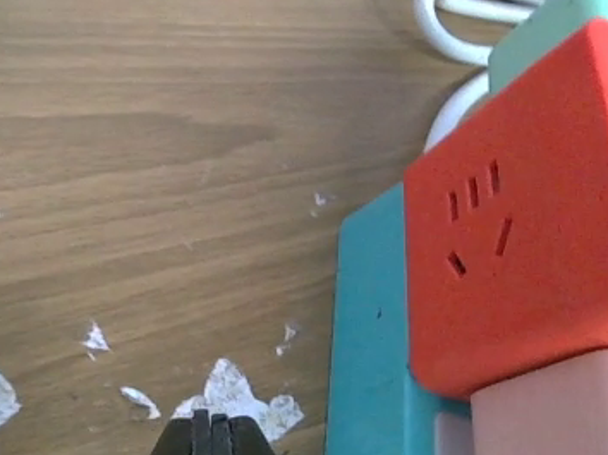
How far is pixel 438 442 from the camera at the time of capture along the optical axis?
14.4 cm

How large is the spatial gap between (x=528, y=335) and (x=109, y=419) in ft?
0.28

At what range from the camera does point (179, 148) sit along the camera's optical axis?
18.2cm

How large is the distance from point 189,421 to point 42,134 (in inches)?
4.05

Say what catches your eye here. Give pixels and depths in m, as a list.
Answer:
- teal strip (366, 368): 0.164 m

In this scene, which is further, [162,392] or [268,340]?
[268,340]

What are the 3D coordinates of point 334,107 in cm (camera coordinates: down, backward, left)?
(-3.9, -21.9, -0.9)

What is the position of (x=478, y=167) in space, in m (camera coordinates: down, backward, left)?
(-0.013, -0.149, -0.036)

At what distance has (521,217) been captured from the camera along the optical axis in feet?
0.43

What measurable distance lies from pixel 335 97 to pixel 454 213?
8.2cm

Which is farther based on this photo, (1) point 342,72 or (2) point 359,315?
(1) point 342,72

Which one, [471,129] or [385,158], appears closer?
[471,129]

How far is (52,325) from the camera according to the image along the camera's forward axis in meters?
0.14

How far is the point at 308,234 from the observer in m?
0.19

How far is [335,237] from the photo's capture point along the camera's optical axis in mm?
198

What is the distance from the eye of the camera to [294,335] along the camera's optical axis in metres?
0.18

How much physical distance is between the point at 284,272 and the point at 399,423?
0.05 metres

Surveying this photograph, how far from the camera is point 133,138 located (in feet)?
0.58
